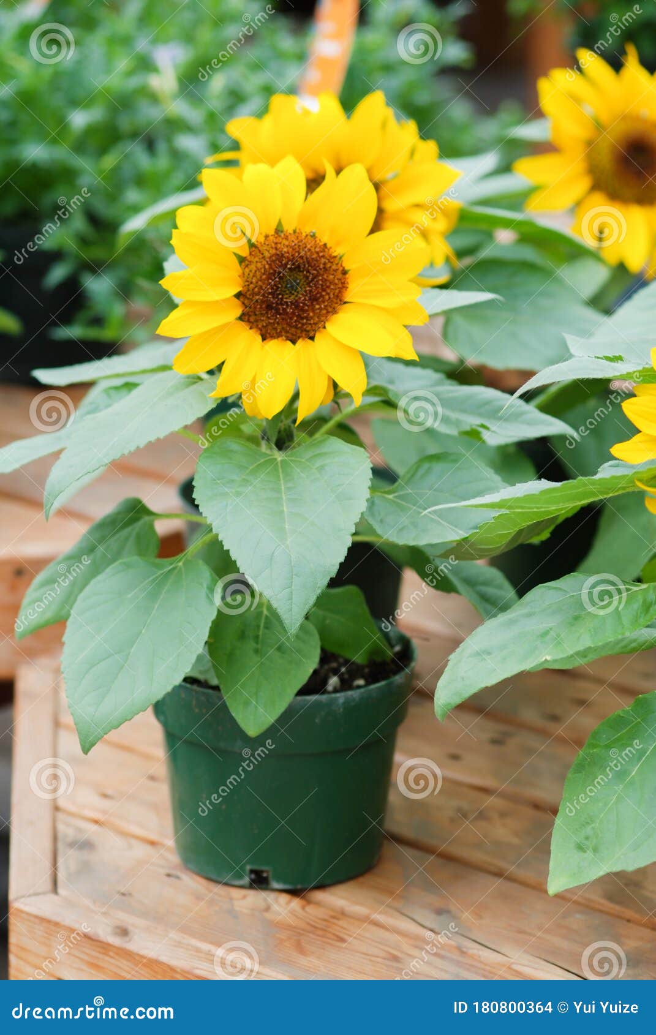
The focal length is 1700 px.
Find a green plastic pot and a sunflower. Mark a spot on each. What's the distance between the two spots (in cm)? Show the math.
Green plastic pot: pixel (283, 784), depth ≈ 100.9 cm
Sunflower: pixel (290, 286), depth ≈ 93.7 cm
Offset across the image ≈ 28.5 cm
Depth offset = 100.9 − 93.7 = 7.2 cm
Straight-line distance = √(offset across the image² + depth offset²) = √(28.5² + 7.2²) = 29.4 cm
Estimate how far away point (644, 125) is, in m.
1.22
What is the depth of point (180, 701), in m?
1.01
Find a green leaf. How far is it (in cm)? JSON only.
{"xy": [456, 403], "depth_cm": 102.2}
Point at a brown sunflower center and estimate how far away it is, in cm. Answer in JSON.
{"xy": [291, 285], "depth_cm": 93.8}
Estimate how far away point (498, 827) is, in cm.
112.8
